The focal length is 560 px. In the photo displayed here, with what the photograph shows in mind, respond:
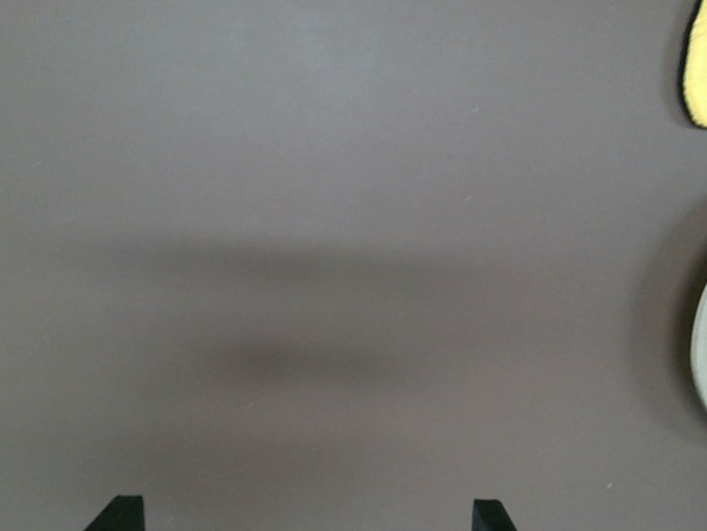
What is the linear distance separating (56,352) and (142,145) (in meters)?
0.209

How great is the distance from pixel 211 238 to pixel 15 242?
0.171 m

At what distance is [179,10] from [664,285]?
0.501 metres

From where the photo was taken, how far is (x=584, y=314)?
1.759 feet

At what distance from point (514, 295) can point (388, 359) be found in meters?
0.134

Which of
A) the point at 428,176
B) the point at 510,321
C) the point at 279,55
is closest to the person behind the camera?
the point at 279,55

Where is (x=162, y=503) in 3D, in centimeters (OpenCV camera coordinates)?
(-19.4, 24.1, 54.4)

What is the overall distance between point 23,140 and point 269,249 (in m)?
0.223

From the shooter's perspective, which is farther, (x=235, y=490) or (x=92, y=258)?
(x=235, y=490)

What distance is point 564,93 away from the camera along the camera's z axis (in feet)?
1.609

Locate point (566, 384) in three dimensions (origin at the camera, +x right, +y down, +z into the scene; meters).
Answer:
(0.213, 0.119, 0.551)

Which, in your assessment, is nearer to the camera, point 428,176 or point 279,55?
point 279,55

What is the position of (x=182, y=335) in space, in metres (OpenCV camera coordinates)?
(-0.158, 0.065, 0.508)

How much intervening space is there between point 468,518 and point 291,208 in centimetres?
37.6

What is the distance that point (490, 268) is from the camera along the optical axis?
0.519m

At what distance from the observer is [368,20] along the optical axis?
1.529 feet

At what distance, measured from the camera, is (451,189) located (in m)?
0.500

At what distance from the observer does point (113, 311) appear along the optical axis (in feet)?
1.635

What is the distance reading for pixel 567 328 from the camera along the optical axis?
21.19 inches

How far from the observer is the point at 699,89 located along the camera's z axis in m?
0.483

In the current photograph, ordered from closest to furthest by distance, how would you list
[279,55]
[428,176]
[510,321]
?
[279,55] → [428,176] → [510,321]

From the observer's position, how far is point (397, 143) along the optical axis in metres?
0.488
